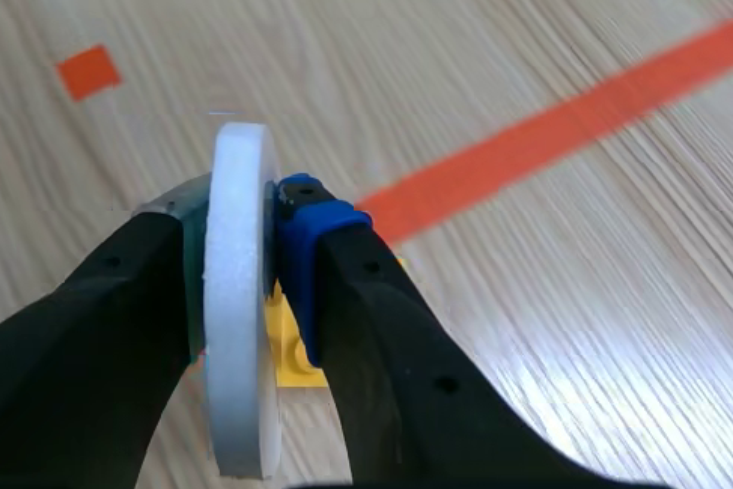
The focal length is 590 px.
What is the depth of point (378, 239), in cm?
9.8
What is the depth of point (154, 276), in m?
0.094
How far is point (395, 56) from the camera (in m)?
0.238
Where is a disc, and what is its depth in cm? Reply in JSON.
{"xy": [241, 309], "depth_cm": 9.0}
